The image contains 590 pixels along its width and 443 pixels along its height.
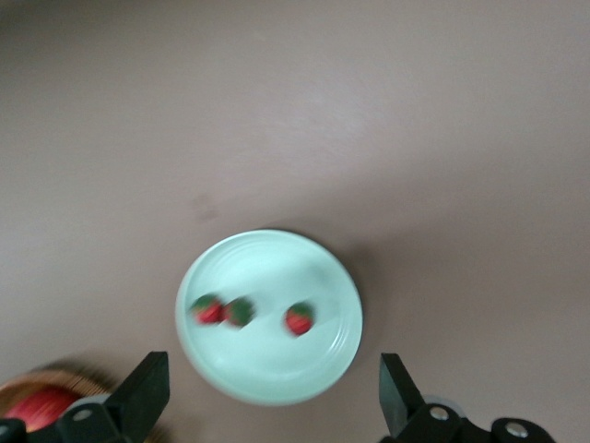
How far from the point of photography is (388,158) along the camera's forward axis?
0.36m

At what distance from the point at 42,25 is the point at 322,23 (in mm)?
291

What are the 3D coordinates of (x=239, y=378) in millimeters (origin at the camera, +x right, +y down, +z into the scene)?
(-66, 173, 402)

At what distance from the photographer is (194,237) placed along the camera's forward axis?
1.305 ft

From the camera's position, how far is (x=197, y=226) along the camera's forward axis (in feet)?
1.29

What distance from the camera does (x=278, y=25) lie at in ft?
1.15

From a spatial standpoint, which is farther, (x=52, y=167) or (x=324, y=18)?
(x=52, y=167)

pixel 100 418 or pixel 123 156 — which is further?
pixel 123 156

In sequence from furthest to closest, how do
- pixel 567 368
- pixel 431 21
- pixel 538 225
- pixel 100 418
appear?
pixel 567 368, pixel 538 225, pixel 431 21, pixel 100 418

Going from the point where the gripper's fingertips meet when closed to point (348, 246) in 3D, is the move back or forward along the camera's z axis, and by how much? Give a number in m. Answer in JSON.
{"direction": "forward", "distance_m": 0.218}

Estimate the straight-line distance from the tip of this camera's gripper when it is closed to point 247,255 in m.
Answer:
0.23

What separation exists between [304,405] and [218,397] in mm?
104

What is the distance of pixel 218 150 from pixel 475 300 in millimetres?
317

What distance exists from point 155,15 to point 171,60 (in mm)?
46

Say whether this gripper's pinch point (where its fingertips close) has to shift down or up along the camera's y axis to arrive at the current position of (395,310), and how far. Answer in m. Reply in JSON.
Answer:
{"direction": "down", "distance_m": 0.031}

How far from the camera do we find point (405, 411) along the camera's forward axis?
4.46 inches

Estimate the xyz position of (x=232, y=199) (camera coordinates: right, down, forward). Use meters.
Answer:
(-0.070, -0.028, 0.386)

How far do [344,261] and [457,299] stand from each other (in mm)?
128

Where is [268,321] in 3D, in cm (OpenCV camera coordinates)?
(-3.3, 10.8, 40.0)

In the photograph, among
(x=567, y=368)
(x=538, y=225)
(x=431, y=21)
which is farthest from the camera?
(x=567, y=368)

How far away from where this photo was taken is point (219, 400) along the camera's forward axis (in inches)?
16.97

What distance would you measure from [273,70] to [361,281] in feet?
0.78

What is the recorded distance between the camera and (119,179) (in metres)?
0.39

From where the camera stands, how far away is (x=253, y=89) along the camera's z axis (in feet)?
1.19

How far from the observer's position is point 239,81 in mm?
363

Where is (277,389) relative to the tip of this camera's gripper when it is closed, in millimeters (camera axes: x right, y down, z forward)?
(-12, 123, 236)
